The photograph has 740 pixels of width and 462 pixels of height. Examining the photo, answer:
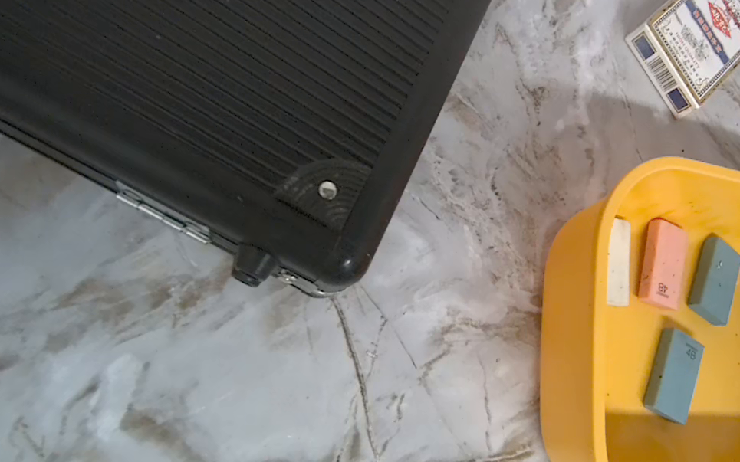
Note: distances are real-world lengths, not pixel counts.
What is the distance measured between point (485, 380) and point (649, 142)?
0.566 feet

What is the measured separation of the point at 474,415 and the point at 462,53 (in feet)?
0.51

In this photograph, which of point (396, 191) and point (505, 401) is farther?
point (505, 401)

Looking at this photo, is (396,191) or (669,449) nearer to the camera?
(396,191)

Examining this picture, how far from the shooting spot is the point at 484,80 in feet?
0.91

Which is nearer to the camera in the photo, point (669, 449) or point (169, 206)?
point (169, 206)

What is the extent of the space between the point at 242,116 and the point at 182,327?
3.57 inches

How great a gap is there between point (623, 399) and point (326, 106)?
0.21 metres

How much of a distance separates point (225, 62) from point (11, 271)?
112mm

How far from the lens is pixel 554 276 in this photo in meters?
0.25

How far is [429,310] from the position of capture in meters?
0.25

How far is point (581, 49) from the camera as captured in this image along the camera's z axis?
0.29 metres

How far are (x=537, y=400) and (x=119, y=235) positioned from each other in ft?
0.66

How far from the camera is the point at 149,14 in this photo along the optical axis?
18.3 centimetres

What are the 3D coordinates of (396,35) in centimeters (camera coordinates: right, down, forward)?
(1.2, -6.9, 20.1)

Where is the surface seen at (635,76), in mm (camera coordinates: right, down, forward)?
(165, -90, 301)

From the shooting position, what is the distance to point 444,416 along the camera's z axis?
9.51 inches

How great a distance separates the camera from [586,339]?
0.20m

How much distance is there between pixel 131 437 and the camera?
216mm

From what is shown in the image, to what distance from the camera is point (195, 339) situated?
0.741ft

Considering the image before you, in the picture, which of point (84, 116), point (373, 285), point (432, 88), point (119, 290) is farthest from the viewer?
point (373, 285)

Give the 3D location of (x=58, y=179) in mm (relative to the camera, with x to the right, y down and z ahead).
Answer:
(-117, -18, 226)

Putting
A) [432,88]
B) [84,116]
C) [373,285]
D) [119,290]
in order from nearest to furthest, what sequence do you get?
[84,116] < [432,88] < [119,290] < [373,285]
